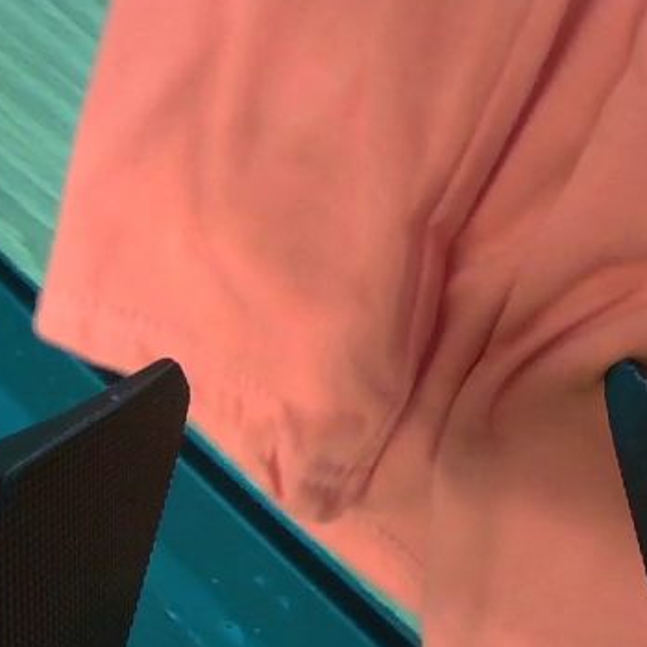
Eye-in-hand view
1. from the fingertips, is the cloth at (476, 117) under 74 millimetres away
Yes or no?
Yes.
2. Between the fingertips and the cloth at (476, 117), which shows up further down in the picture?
The fingertips.
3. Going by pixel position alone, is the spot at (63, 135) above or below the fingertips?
Above.
